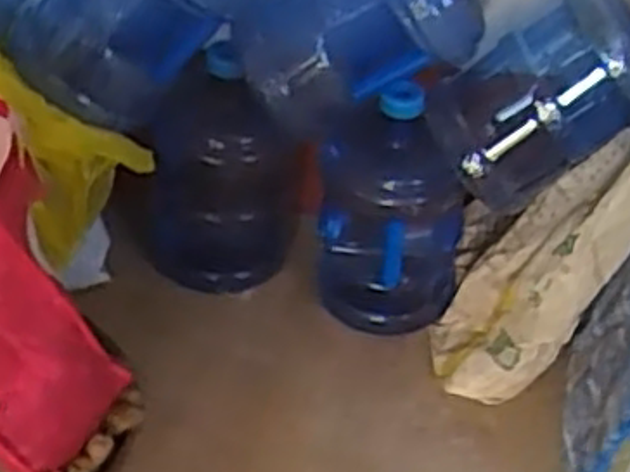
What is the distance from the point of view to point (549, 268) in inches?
51.02

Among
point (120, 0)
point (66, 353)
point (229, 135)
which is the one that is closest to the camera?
point (66, 353)

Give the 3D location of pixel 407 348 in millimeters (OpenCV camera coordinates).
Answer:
(124, 151, 1422)

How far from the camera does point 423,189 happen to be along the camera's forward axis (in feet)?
4.215

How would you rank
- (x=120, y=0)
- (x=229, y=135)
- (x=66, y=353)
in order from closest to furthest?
(x=66, y=353)
(x=120, y=0)
(x=229, y=135)

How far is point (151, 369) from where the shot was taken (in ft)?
4.413

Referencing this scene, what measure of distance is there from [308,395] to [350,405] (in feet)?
0.180

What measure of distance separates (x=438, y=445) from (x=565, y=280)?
26.1 centimetres

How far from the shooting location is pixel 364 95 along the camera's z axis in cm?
129.5

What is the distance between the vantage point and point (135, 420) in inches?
47.45

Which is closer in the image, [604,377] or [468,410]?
[604,377]

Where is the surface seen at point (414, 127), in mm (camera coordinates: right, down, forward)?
(123, -135, 1314)

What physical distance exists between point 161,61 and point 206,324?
1.195 feet

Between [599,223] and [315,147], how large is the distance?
35.3 centimetres

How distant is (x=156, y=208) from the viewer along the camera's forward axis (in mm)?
1376

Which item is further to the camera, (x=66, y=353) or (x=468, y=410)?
(x=468, y=410)

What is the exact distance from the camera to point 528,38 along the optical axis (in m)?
1.325

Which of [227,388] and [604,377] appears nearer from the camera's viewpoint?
[604,377]

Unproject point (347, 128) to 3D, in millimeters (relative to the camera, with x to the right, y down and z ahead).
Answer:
(40, -133, 1313)

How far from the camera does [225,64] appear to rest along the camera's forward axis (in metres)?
1.274

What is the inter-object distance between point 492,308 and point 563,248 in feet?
0.445

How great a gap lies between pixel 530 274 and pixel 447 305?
0.472 feet

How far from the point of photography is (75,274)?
1470 mm
